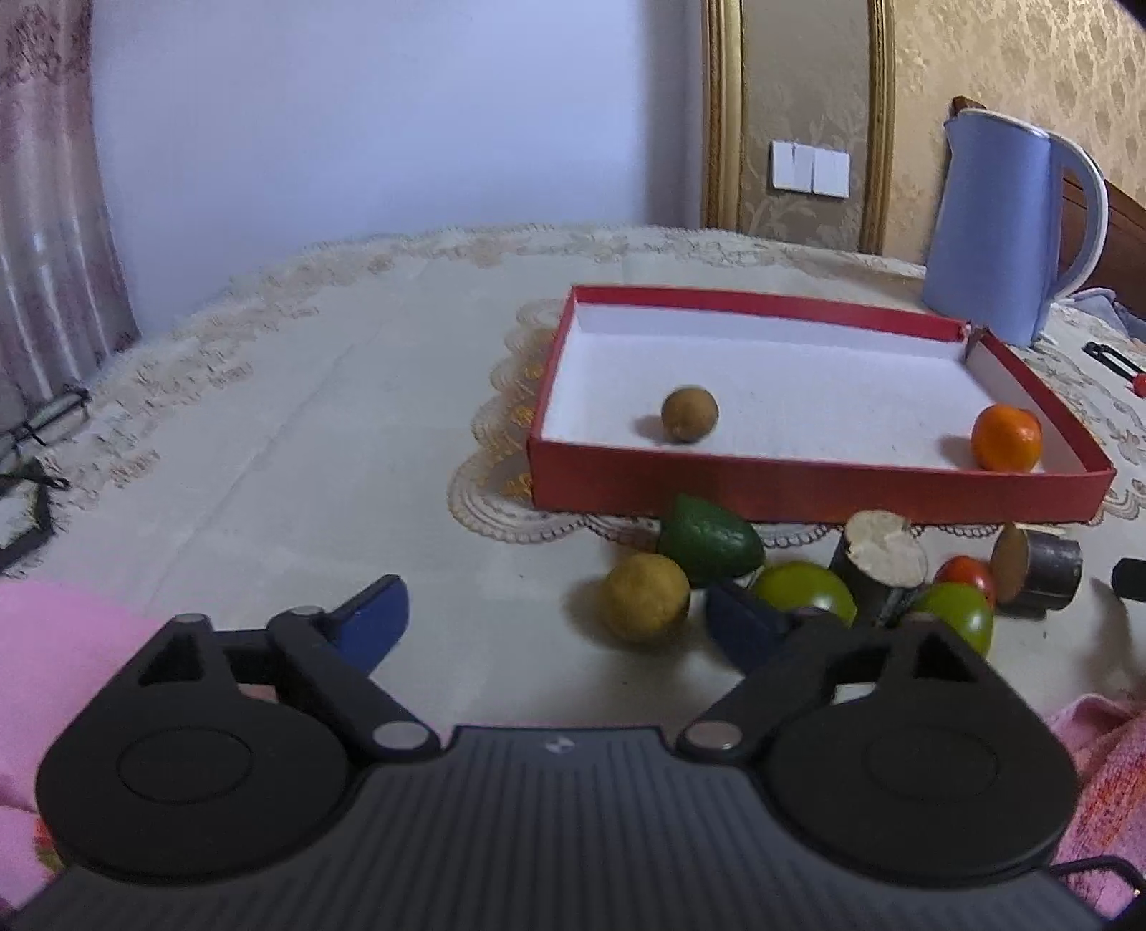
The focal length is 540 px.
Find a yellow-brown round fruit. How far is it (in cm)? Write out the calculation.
Location: (690, 412)
Opposite edges: (661, 414), (718, 414)
Size in the image = 718 − 661 = 57 px
Actual size ≈ 2.6 cm
Depth = focal length × actual size / size in the image = 540 × 2.6 / 57 = 24.6 cm
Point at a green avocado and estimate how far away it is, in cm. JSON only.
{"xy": [714, 544], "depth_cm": 16.4}
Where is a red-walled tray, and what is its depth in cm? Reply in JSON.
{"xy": [849, 409], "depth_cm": 26.9}
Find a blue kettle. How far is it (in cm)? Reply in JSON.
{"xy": [993, 260], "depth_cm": 35.7}
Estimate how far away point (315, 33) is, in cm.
65.9
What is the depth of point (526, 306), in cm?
40.7
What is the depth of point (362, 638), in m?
0.113
